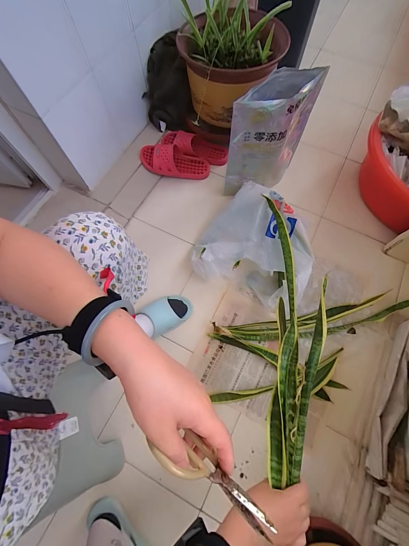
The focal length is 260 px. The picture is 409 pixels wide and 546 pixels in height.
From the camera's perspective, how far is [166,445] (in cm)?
23.9

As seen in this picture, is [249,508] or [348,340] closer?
[249,508]

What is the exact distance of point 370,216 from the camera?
844 millimetres

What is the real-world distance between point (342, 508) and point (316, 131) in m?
1.332

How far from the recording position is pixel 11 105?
616 mm

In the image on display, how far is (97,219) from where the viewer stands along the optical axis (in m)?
0.363

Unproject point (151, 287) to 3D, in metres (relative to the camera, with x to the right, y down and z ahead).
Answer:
(-0.161, 0.044, 0.787)

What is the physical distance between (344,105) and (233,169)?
706 mm

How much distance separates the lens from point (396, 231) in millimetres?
794

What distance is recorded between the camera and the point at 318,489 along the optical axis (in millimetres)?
626

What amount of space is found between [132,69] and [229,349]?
0.974 meters

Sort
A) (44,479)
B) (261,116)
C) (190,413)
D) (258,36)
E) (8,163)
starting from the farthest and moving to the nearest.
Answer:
(8,163), (258,36), (261,116), (44,479), (190,413)

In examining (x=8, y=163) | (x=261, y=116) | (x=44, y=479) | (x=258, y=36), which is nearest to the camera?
(x=44, y=479)

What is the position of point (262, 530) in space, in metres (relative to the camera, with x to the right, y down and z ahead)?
(0.054, 0.234, 0.239)

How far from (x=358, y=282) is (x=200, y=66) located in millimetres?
787

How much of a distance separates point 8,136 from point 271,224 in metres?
0.772

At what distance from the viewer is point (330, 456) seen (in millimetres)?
650

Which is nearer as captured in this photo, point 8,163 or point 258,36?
point 258,36

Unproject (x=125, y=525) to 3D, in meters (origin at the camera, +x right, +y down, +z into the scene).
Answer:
(-0.179, 0.573, 0.602)

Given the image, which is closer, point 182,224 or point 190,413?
point 190,413

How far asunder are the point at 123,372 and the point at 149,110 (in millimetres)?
959

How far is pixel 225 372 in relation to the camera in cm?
71.8

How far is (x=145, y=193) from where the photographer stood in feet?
3.020
